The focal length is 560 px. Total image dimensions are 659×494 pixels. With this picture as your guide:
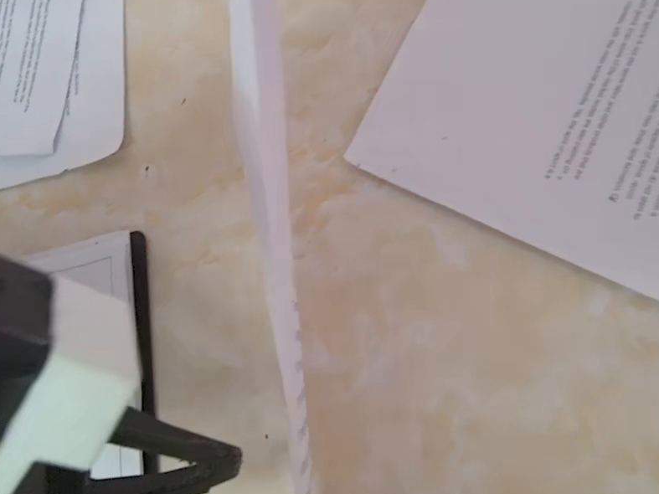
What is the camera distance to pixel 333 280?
0.993ft

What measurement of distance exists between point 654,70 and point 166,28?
0.945 ft

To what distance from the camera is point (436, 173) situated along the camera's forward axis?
1.014 feet

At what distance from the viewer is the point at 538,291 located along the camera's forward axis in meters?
0.284

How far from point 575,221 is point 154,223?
0.759ft

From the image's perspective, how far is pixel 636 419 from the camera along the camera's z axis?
0.261 m

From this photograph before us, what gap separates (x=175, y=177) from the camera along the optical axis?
0.337 metres

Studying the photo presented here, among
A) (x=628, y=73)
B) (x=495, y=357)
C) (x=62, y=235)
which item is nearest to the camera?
(x=495, y=357)

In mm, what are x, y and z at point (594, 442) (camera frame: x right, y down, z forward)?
(119, 84, 261)

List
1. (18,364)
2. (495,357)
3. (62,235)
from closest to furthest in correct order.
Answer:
(18,364) → (495,357) → (62,235)

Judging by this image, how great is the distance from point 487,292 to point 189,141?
19.3 cm

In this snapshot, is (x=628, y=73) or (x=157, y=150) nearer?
(x=628, y=73)

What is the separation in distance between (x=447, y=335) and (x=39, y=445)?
0.694 feet

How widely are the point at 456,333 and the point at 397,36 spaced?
0.549 feet

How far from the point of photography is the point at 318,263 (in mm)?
307

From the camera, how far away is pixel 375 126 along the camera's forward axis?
1.057ft

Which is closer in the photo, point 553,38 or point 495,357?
point 495,357

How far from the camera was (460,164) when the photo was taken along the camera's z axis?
308 mm

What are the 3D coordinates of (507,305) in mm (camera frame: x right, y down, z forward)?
(87, 28, 285)

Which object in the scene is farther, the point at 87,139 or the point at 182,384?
the point at 87,139

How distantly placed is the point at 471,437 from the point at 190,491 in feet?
0.434

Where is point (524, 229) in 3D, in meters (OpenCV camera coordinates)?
(0.098, -0.007, 0.293)

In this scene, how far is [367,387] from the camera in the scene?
284mm
